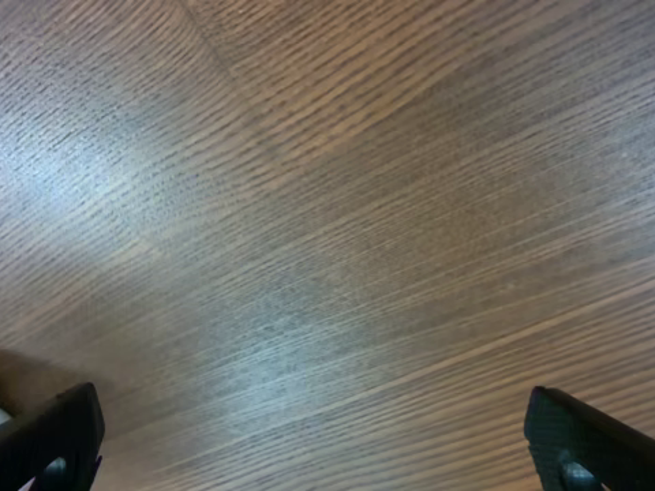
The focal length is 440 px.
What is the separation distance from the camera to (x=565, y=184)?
17.2 centimetres

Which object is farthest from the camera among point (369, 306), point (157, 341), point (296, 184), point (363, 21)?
point (157, 341)

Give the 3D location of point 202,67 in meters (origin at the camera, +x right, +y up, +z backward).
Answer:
(-0.046, 0.065, -0.161)

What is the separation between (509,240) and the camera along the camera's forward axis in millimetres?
185

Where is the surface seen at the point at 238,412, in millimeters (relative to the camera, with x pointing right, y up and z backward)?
(-50, -94, -249)

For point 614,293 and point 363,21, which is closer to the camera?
point 363,21

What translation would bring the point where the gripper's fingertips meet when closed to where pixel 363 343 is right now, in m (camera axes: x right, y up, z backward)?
(0.019, -0.013, -0.123)

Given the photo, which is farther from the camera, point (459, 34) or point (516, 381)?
point (516, 381)

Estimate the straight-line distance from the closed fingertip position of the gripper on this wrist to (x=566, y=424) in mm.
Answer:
47

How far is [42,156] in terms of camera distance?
0.182 m

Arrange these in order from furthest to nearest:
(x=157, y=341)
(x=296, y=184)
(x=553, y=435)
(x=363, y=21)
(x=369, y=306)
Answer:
(x=157, y=341), (x=369, y=306), (x=296, y=184), (x=363, y=21), (x=553, y=435)

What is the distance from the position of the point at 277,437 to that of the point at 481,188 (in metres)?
0.181

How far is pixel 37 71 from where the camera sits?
0.543 ft

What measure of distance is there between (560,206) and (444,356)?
3.51 inches

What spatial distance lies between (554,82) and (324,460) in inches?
9.09

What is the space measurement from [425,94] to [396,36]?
0.023 meters

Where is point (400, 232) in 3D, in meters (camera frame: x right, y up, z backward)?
(0.031, 0.005, -0.187)

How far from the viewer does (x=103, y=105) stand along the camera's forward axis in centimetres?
17.0

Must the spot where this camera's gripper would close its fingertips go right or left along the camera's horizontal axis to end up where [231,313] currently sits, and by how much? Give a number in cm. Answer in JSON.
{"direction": "left", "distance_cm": 4.6}

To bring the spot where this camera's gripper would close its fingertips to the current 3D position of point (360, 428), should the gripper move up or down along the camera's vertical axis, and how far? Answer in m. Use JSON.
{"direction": "down", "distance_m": 0.069}

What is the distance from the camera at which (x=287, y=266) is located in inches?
7.86

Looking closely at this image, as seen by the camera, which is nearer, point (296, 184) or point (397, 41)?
point (397, 41)

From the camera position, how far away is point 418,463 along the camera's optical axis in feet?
0.851

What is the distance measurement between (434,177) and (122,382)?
7.90 inches

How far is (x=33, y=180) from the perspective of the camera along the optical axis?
0.617ft

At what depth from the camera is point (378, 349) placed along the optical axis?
21.9 cm
